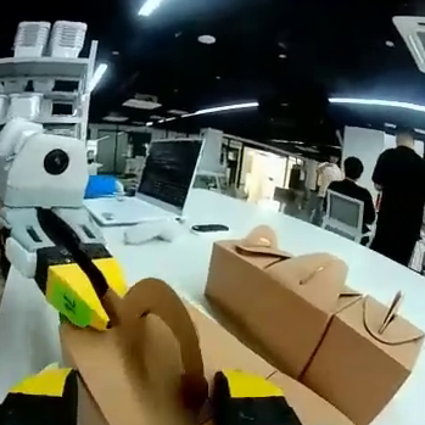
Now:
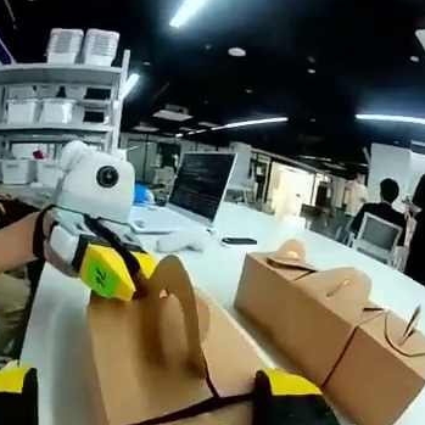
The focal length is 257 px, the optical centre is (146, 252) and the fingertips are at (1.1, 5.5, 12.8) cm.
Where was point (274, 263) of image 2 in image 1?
[243, 251]
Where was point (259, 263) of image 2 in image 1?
[228, 252]
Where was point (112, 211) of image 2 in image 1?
[64, 197]
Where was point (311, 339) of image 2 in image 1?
[285, 328]
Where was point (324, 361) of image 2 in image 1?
[301, 350]
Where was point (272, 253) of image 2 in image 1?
[240, 241]
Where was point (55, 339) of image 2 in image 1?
[26, 341]
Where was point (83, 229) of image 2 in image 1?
[39, 238]
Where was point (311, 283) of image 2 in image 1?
[283, 270]
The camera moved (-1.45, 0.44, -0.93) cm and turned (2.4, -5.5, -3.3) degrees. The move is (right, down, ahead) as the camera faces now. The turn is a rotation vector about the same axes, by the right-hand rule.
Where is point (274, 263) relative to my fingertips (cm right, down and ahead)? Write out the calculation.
In image 1: (243, 251)
Lens distortion: too large to triangulate
Depth ~ 29.3 cm
Right of the camera ~ 16.1 cm
Down from the camera ~ 1.4 cm
From the fingertips = (right, down, depth) - fingertips = (16.1, 1.4, 29.3) - (1.1, 5.5, 12.8) = (15.0, -4.1, 16.5) cm
Would the fingertips close on that exact spot? no
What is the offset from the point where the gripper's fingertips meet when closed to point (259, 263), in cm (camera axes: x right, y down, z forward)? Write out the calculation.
In image 1: (228, 252)
Lens distortion: small
With the camera's turn undone = (228, 252) rotated by (-2.4, 5.5, 3.3) degrees = (256, 269)
Shift in y = 269 - 263 = 6 px, too small to triangulate
Depth ~ 30.7 cm
Right of the camera ~ 14.6 cm
Down from the camera ~ 1.4 cm
From the fingertips = (right, down, depth) - fingertips = (14.6, 1.4, 30.7) - (1.1, 5.5, 12.8) = (13.5, -4.1, 17.9) cm
Would the fingertips close on that exact spot? no
